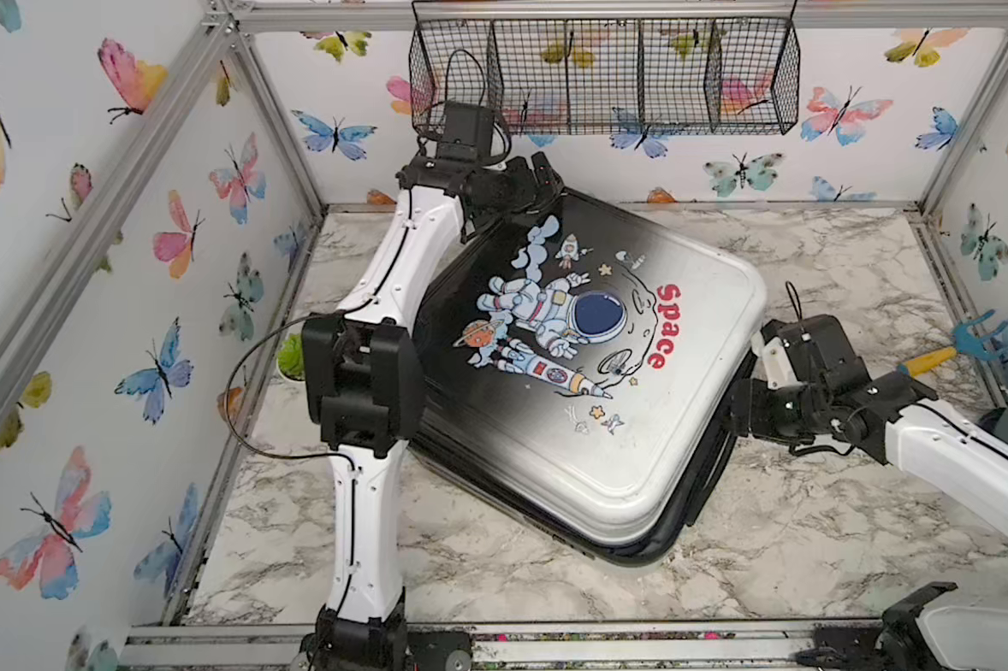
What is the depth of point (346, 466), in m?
0.604
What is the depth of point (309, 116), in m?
1.119
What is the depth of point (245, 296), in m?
1.058
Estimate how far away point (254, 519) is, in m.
0.871
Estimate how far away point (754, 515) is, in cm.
87.0
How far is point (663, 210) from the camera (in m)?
1.244
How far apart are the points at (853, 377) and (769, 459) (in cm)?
29.5
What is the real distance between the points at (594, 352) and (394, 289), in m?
0.270
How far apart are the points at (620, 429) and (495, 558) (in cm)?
28.4
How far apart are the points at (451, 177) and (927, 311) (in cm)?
83.1
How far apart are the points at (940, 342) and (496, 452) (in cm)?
75.1
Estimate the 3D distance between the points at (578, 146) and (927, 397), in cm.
76.6
